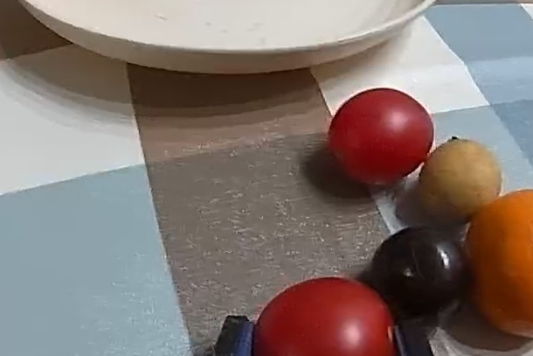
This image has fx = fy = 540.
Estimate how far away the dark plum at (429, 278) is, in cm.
13.8
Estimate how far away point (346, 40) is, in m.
0.169
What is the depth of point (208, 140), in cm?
17.0
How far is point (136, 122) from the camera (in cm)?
17.0
